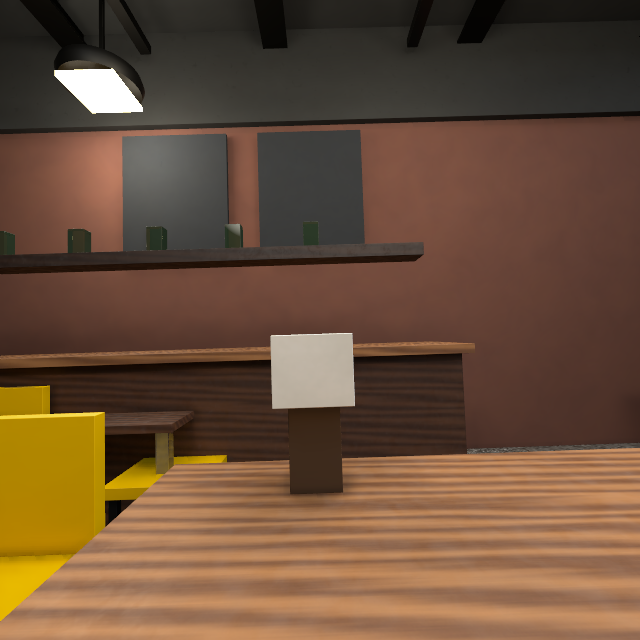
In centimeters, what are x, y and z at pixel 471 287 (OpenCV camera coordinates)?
(147.0, -31.5, 334.2)

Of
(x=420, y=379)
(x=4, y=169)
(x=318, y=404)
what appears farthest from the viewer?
(x=4, y=169)

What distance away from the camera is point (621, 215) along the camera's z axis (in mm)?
3384

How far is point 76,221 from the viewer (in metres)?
3.35

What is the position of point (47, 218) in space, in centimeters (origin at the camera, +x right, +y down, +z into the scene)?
(-265.0, -98.7, 335.0)

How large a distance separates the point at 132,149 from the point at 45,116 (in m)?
0.90

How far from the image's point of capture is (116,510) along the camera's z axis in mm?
1476

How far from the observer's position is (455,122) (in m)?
3.42

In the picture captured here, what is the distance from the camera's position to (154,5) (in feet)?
10.12

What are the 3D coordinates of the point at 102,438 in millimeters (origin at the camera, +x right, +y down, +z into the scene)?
(-671, 365, 1062)

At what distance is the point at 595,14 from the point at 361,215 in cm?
297.6

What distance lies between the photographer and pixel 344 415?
1.84 m

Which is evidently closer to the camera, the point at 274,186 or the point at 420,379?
the point at 420,379

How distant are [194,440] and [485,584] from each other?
164.5cm

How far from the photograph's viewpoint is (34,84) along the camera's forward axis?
10.925 ft

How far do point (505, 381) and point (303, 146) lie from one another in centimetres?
298.1

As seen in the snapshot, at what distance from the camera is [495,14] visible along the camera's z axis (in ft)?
10.09

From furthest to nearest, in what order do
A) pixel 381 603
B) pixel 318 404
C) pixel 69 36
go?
pixel 69 36 > pixel 318 404 > pixel 381 603

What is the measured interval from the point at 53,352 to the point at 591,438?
17.047ft

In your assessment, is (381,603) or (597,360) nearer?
(381,603)

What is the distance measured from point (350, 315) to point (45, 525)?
2.64 meters

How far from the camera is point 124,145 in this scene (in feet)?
10.88
